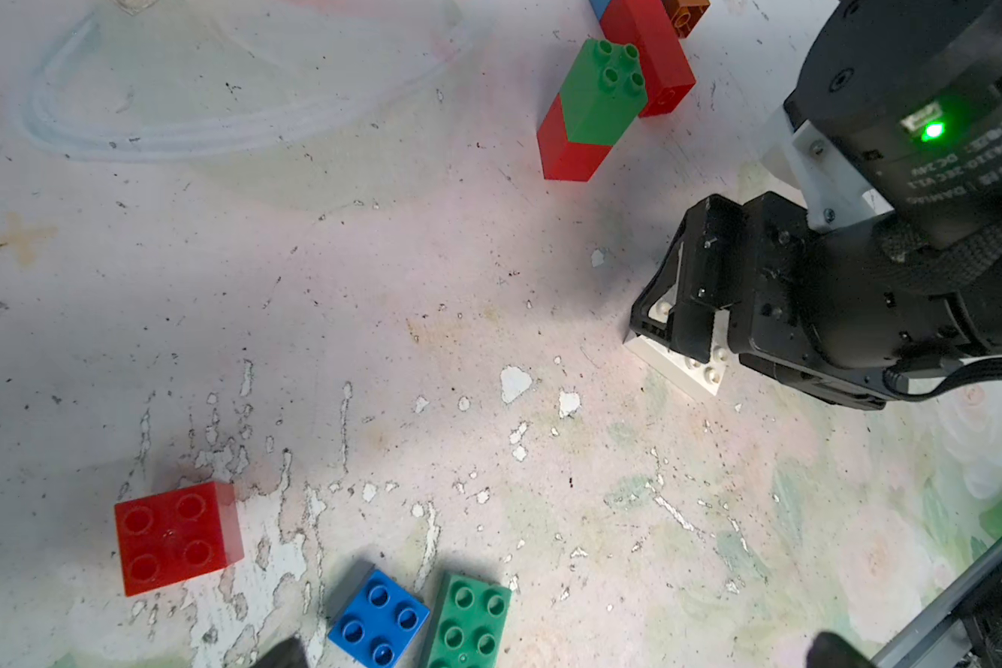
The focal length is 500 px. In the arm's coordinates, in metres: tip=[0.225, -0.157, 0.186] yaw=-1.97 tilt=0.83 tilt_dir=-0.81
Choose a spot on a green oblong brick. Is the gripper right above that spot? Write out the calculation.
Green oblong brick: at (601, 93)
Spot straight below the gripper: (417, 559)
Gap right in the picture ≈ 0.068 m
Gap up in the picture ≈ 0.220 m
Picture right, in the arm's axes = (cos(yaw), sin(yaw)) = (cos(-1.97), sin(-1.97)) = (-0.389, -0.921)
Picture up, in the arm's axes = (-sin(yaw), cos(yaw)) = (0.921, -0.389)
Move = gap right * picture right + gap up * picture up = 0.068 * (-0.389, -0.921) + 0.220 * (0.921, -0.389) = (0.176, -0.148) m
Target = tip + move = (0.225, -0.157) + (0.176, -0.148) = (0.401, -0.305) m
Distance to move = sqrt(0.176^2 + (-0.148)^2) = 0.230 m
Lined up (within 0.02 m)? 0.230 >= 0.02, so no
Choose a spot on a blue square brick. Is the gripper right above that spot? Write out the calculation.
Blue square brick: at (381, 619)
Spot straight below the gripper: (417, 559)
Gap right in the picture ≈ -0.017 m
Gap up in the picture ≈ -0.021 m
Picture right, in the arm's axes = (cos(yaw), sin(yaw)) = (cos(-1.97), sin(-1.97)) = (-0.389, -0.921)
Picture up, in the arm's axes = (-sin(yaw), cos(yaw)) = (0.921, -0.389)
Move = gap right * picture right + gap up * picture up = -0.017 * (-0.389, -0.921) + (-0.021) * (0.921, -0.389) = (-0.013, 0.024) m
Target = tip + move = (0.225, -0.157) + (-0.013, 0.024) = (0.212, -0.133) m
Distance to move = sqrt((-0.013)^2 + 0.024^2) = 0.027 m
Lined up (within 0.02 m)? 0.027 >= 0.02, so no
